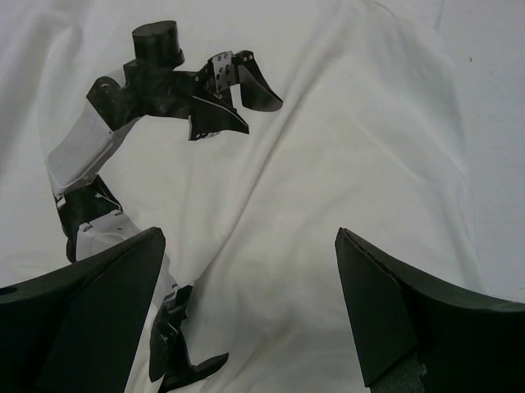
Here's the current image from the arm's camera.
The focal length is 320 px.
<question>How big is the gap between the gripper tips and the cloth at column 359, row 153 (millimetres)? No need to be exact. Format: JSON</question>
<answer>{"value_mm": 116}</answer>
